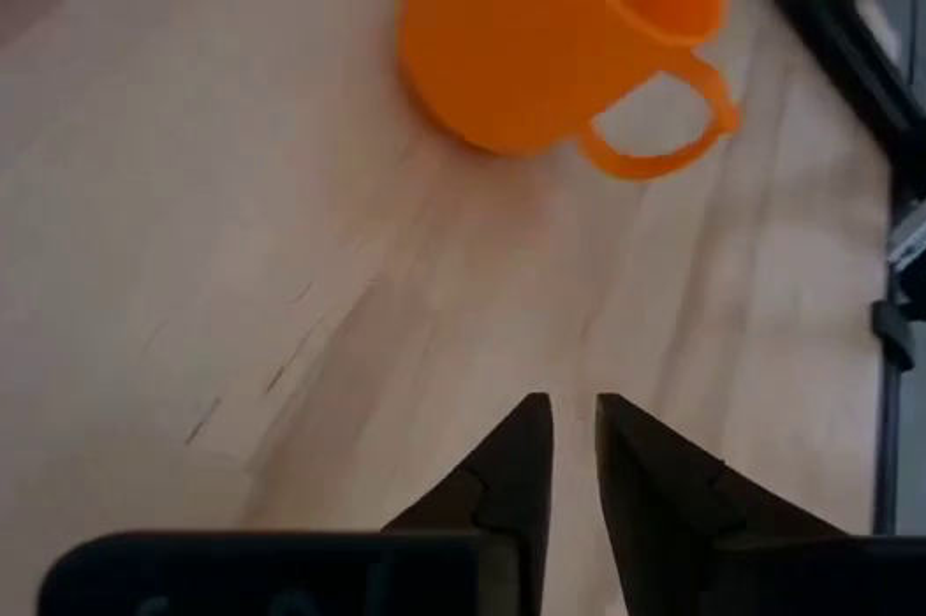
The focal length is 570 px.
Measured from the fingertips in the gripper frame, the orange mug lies 0 inches to the left, 3 inches up and 4 inches forward.
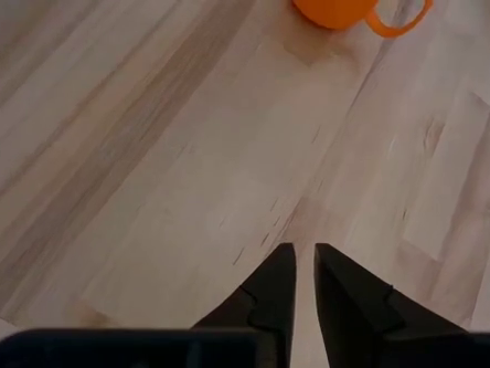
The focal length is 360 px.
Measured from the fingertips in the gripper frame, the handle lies 3 inches to the right, 4 inches up and 10 inches forward.
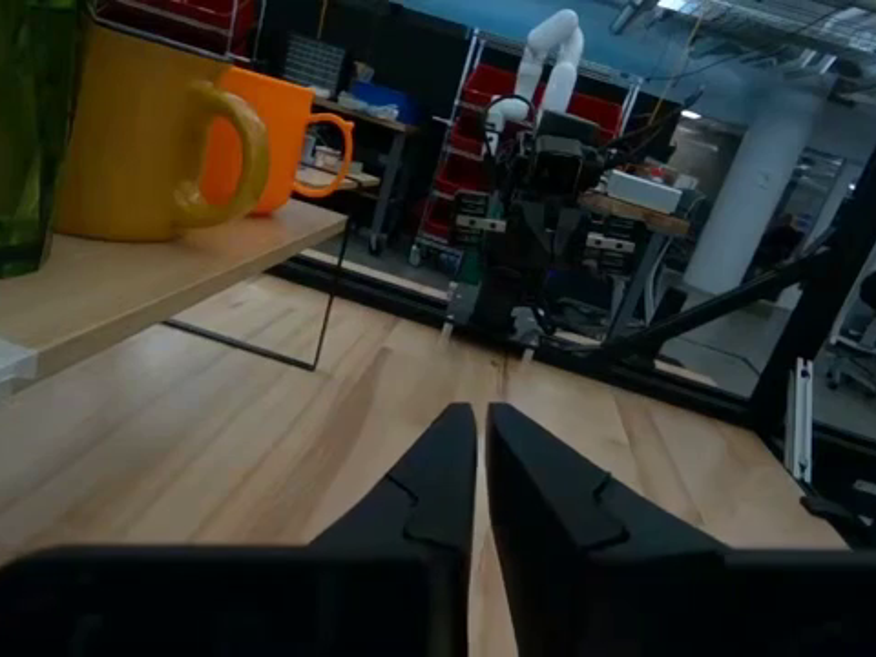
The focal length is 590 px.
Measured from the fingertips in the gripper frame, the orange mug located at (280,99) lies 4 inches to the left, 3 inches up and 12 inches forward.
